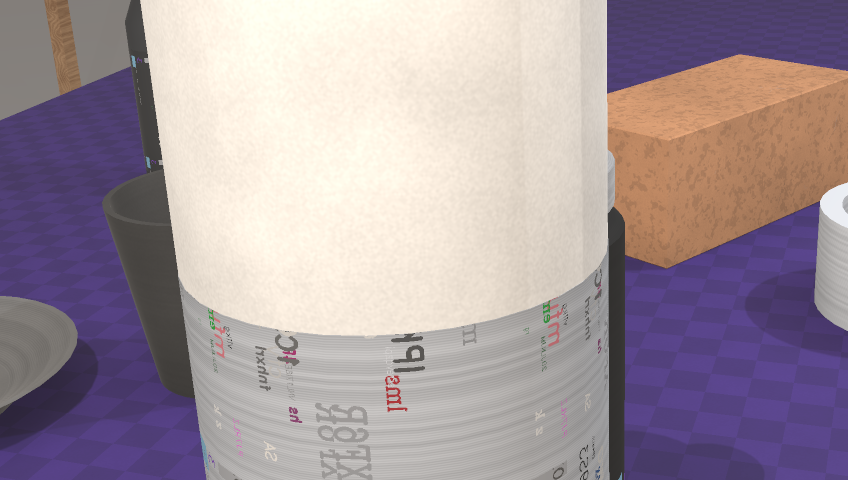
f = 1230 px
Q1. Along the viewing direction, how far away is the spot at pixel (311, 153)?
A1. About 20 centimetres.

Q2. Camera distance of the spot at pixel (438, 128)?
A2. 20 centimetres.

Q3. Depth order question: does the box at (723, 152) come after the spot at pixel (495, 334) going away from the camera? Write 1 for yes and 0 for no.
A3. 1

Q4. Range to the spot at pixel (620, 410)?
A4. I'd estimate 34 centimetres.

